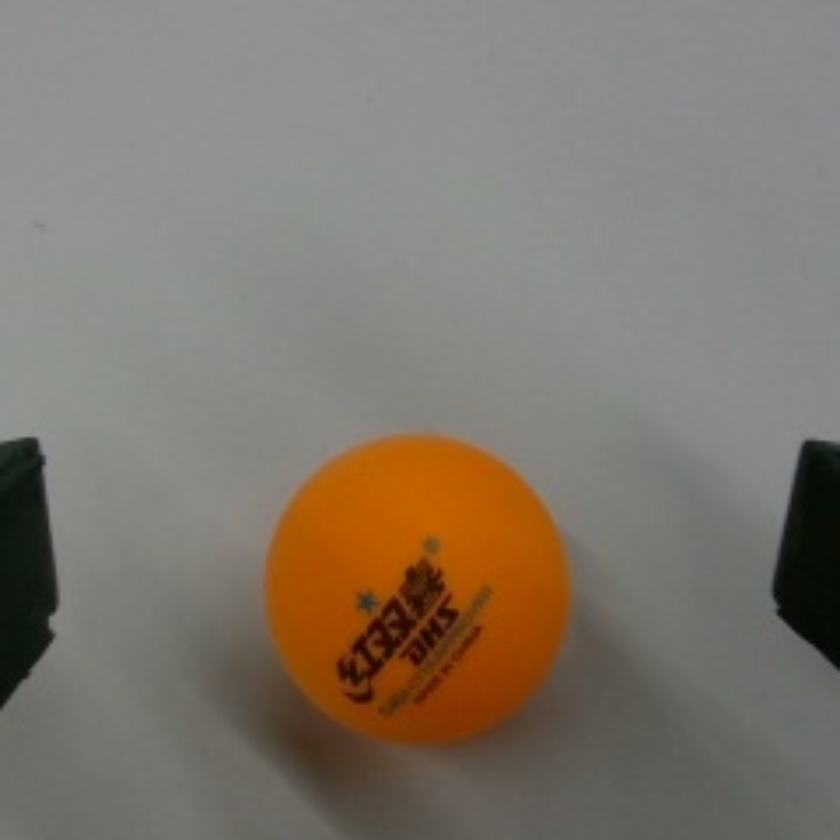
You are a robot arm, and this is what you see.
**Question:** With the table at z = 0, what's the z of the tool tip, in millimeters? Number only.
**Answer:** 16

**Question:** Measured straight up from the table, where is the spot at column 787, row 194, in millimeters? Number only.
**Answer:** 0

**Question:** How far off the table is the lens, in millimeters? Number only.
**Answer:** 119

